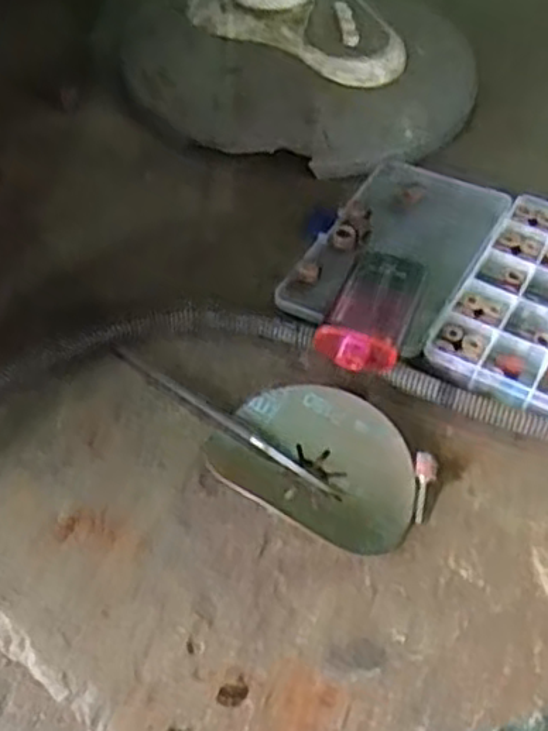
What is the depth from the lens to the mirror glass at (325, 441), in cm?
44.9
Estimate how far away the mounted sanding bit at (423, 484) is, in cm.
44.2
